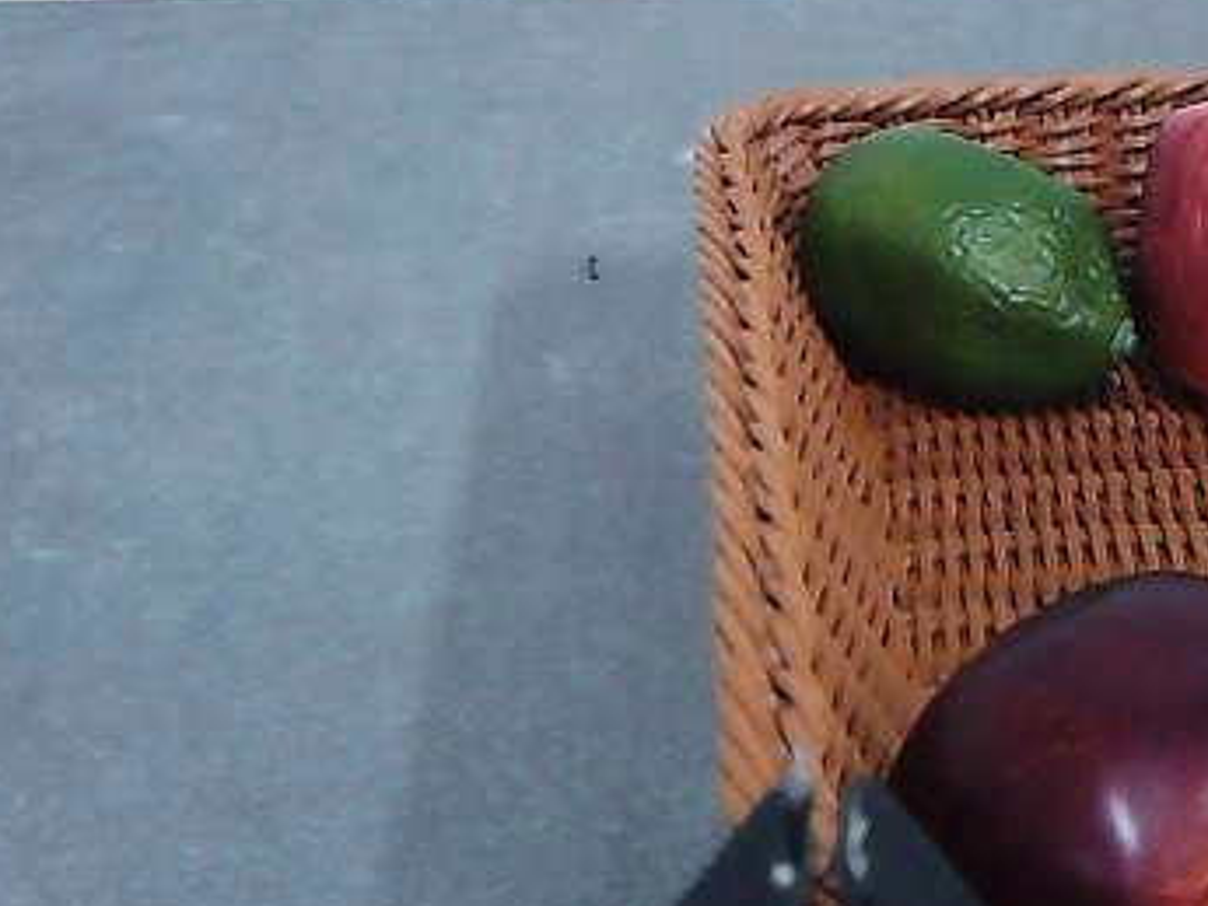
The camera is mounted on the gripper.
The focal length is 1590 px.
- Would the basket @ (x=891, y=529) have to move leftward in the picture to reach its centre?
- yes
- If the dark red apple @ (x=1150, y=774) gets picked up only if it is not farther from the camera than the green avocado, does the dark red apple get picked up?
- yes
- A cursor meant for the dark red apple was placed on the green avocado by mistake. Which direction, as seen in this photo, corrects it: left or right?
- right
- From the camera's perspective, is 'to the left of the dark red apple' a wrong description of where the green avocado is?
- no
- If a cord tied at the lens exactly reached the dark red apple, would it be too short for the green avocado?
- yes
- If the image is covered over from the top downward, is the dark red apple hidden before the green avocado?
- no
